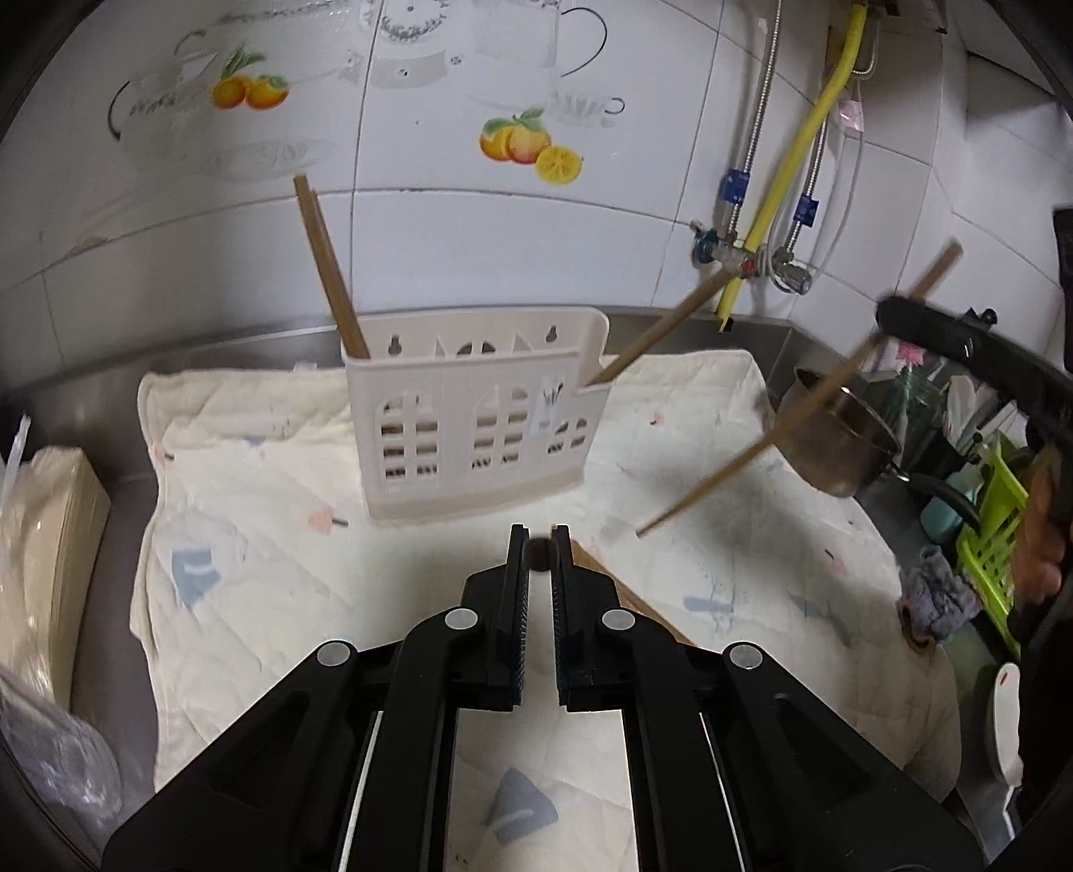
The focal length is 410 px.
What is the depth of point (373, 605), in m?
0.240
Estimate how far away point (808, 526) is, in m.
0.366
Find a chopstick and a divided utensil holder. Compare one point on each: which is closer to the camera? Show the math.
Chopstick: at (355, 346), depth ≈ 21.1 cm
Divided utensil holder: at (471, 407), depth ≈ 25.3 cm
Depths: 21.1 < 25.3
Closer: chopstick
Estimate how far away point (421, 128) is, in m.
0.246
